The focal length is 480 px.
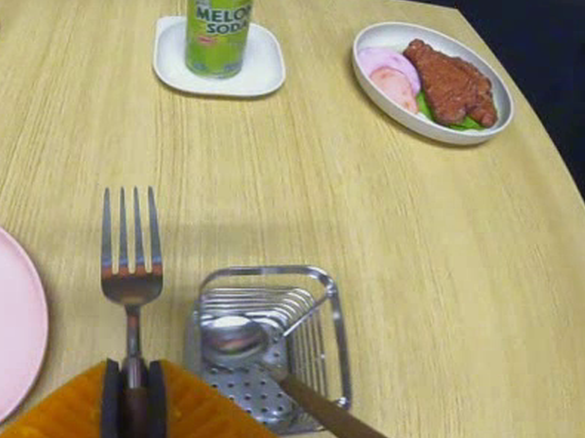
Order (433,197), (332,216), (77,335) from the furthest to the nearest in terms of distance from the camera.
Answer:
(433,197), (332,216), (77,335)

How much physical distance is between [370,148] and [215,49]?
17.8cm

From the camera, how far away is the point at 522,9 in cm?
71.8

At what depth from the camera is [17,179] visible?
0.339 meters

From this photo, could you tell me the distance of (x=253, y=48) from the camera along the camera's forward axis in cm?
49.3

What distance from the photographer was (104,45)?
1.507 feet

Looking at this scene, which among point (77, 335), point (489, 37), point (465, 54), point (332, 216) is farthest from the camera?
point (489, 37)

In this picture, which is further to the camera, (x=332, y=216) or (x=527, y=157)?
(x=527, y=157)

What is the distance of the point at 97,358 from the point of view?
279 mm

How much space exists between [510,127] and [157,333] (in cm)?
45.9

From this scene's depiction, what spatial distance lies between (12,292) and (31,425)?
22.4cm

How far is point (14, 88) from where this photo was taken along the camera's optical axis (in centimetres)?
39.5

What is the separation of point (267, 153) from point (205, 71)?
0.117 metres

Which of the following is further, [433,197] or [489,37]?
[489,37]

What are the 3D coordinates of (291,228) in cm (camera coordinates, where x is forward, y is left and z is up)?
(37.4, 0.1, -0.9)

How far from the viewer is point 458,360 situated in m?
0.337

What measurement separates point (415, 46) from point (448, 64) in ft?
0.150

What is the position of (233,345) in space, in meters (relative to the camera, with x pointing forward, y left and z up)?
(0.288, 0.032, -0.089)

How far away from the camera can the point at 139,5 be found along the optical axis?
20.38 inches

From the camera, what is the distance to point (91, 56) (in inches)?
17.47

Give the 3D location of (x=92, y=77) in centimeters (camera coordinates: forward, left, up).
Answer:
(42.5, 19.0, 15.9)

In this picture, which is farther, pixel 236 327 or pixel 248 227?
pixel 248 227

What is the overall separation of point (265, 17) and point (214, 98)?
0.192 meters
